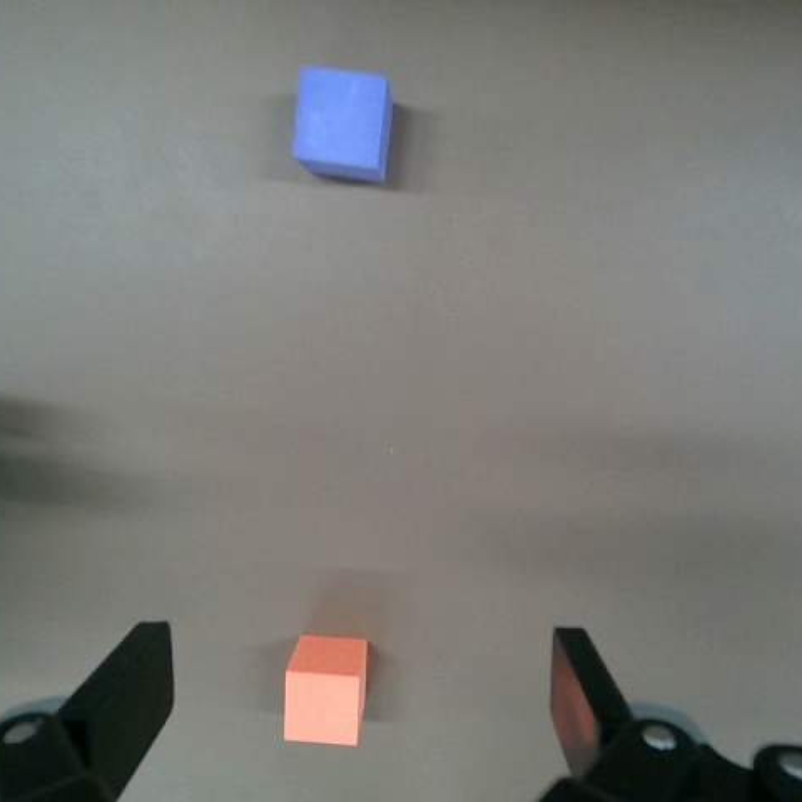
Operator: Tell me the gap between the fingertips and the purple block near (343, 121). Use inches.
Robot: 14.7in
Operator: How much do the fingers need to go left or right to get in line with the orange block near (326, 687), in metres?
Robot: left: 0.054m
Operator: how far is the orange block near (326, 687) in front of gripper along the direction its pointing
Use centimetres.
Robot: 33.8cm
